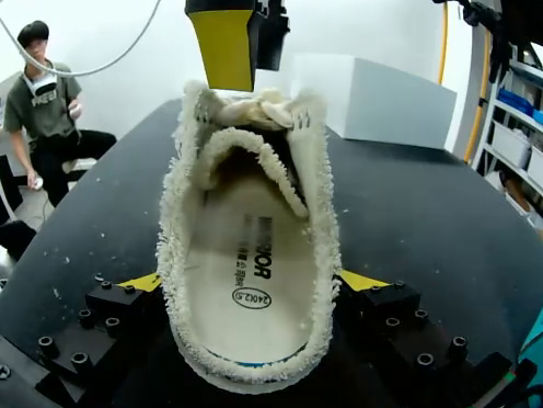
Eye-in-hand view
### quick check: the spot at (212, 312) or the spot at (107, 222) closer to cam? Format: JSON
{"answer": "spot at (212, 312)"}

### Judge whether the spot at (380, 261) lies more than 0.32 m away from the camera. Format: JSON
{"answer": false}

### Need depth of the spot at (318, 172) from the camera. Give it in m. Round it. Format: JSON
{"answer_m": 0.10}

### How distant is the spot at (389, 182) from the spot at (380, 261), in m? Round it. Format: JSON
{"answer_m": 0.14}

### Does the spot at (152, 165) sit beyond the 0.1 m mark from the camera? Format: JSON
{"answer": true}

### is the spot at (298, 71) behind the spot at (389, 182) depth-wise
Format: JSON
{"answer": true}

